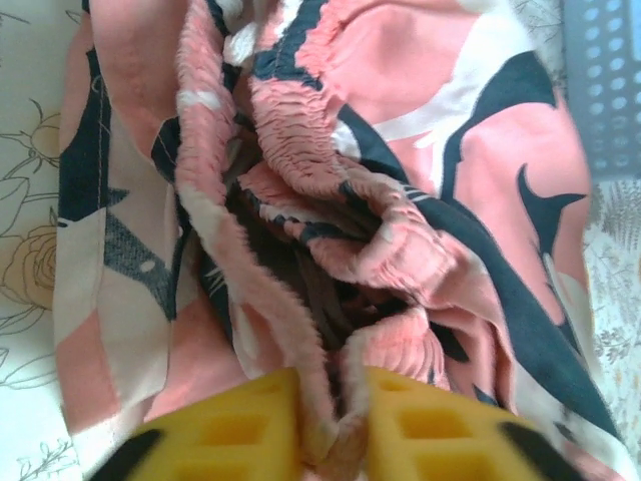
The image puts pixel (600, 48) at a depth of 30.7 centimetres.
In the comparison between pixel (606, 177) and pixel (249, 136), the closer to the camera is pixel (249, 136).
distance from pixel (5, 215) to pixel (249, 136) is roughly 7.4 centimetres
From pixel (600, 48) to pixel (212, 184) it is 35.0 centimetres.
Relative to the camera, pixel (310, 68) sits at a depth of 12.3 centimetres.
In this image, the depth of pixel (5, 215) is roughly 11.1 centimetres.
The actual distance between pixel (310, 68) and pixel (606, 177) is close to 30.4 centimetres.
Seen from the camera, pixel (212, 184) lies at a depth of 10.4 centimetres.
